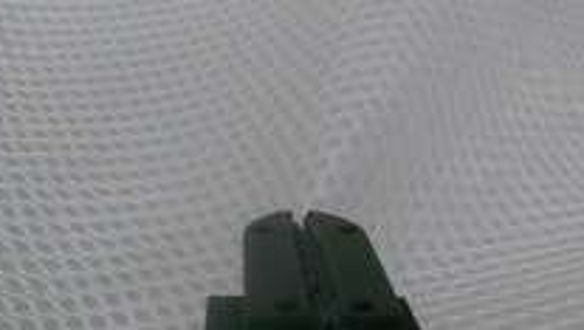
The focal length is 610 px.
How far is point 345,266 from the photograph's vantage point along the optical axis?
0.294ft

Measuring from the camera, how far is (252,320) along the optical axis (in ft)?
0.258

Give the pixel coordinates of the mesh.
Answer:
[69,100]

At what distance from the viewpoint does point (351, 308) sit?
80mm

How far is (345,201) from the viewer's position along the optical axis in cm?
17.3

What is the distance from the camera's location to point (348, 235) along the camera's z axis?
0.331 feet
